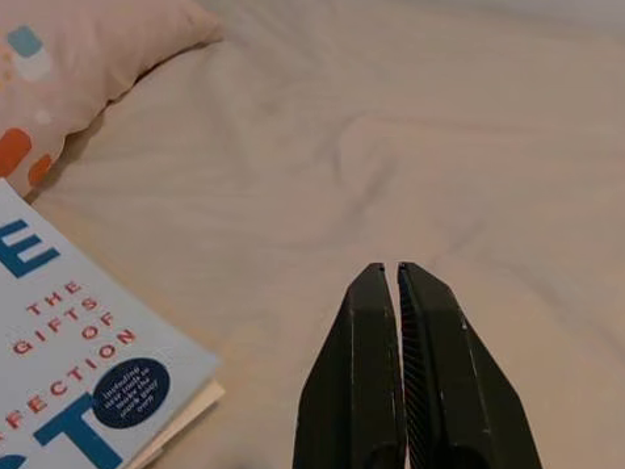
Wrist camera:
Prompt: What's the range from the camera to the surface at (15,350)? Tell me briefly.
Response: Roughly 9.9 inches from the viewpoint.

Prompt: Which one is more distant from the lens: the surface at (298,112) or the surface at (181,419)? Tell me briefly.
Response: The surface at (298,112), I'd say.

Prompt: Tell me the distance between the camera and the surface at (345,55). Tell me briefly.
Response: Looks like 24.5 inches.

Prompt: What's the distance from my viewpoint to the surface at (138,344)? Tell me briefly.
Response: The camera is 10.1 inches from the surface at (138,344).

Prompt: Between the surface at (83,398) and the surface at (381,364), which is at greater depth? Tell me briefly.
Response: Farther: the surface at (83,398)

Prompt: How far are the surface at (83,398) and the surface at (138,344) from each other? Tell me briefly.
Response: ~1.3 inches

